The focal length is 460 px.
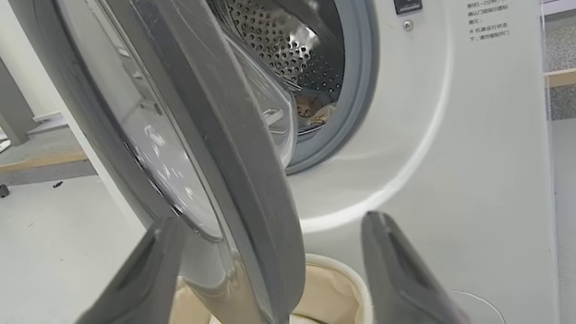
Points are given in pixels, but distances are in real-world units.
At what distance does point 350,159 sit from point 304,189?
0.269ft

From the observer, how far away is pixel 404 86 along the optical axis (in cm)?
44.2

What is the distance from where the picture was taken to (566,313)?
624 millimetres

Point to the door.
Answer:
(228,138)

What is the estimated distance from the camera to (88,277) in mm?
1136

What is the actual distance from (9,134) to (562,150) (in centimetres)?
229.8

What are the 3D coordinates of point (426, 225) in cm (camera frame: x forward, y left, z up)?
(50.1, -15.0, -7.0)

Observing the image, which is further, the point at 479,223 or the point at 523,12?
the point at 479,223

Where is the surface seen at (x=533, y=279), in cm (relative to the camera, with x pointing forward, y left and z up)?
(48.6, -25.9, -12.4)

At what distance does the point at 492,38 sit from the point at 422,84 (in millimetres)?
77

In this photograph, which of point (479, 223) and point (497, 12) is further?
point (479, 223)

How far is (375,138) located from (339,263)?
16.1 cm

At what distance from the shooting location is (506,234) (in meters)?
0.468

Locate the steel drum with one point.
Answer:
(266, 28)

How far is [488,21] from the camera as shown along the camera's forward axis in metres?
0.366

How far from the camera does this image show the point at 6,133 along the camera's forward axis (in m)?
2.210

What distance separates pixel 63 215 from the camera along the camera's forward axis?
1.554 metres

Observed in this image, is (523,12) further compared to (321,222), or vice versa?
(321,222)

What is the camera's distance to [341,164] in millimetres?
528
